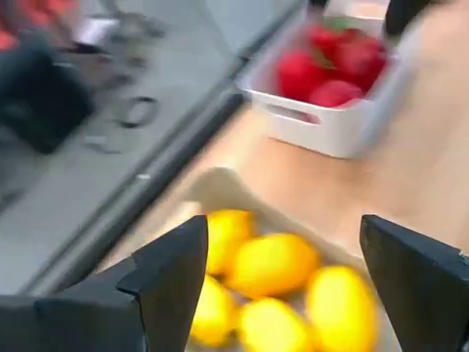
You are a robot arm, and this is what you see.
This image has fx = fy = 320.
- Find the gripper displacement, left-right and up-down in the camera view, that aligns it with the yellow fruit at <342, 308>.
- 0.050m right / 0.104m down.
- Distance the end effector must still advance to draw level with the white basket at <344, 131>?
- 0.213m.
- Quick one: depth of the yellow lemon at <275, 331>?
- 0.230m.
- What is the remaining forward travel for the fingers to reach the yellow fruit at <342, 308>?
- 0.079m.
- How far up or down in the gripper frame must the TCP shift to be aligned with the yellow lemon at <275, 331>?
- 0.128m down.
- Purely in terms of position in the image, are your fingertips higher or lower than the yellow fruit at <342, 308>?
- Higher.
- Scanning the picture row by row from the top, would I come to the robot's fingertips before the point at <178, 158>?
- No.
